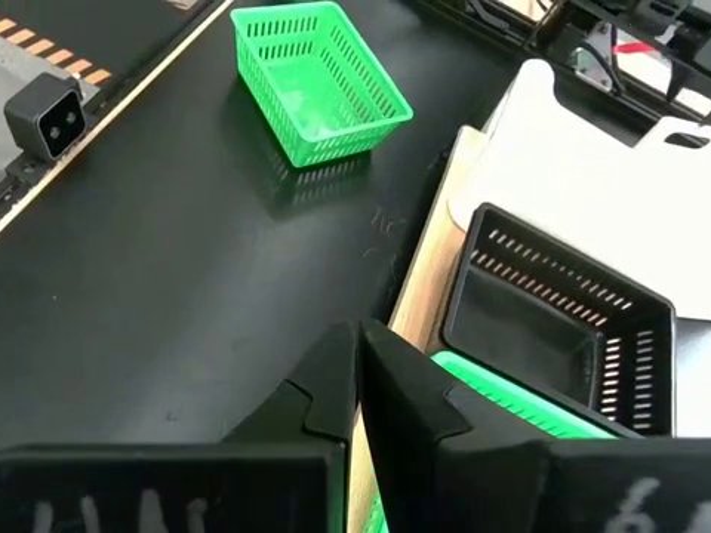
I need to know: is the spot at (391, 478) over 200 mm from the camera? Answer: no
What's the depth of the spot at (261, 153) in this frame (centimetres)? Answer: approximately 43.2 cm
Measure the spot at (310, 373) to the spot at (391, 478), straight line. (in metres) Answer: approximately 0.024 m
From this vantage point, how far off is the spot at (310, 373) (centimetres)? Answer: approximately 7.8 cm
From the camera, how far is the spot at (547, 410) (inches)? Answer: approximately 11.0 in
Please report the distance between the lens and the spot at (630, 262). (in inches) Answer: approximately 17.5 in
